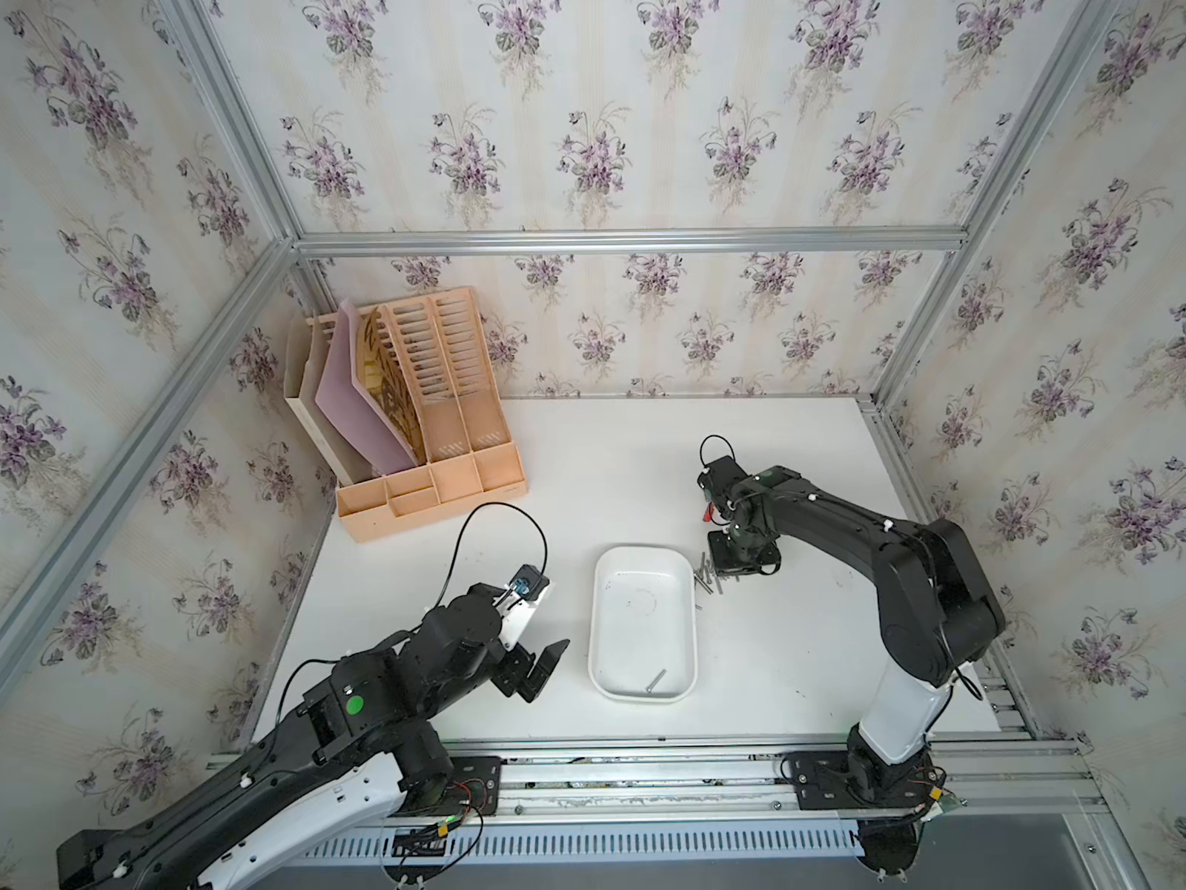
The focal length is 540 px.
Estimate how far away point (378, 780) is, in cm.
61.3
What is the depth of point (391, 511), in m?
0.96
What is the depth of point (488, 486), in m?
1.04
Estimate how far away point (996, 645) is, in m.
0.93
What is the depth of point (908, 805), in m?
0.73
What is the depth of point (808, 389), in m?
1.27
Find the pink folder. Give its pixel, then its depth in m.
(377, 443), 0.935 m
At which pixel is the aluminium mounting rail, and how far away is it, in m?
(597, 786), 0.760 m
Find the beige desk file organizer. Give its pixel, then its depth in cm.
(428, 359), 112.0 cm
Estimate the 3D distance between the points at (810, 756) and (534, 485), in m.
0.65
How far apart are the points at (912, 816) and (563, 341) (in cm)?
98.7
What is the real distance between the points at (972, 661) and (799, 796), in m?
0.37
